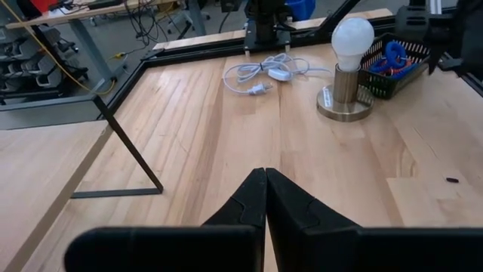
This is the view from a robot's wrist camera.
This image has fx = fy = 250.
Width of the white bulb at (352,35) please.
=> About 5.6 cm across.
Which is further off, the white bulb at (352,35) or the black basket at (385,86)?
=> I think the black basket.
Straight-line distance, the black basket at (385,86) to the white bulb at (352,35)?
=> Close to 12.8 cm.
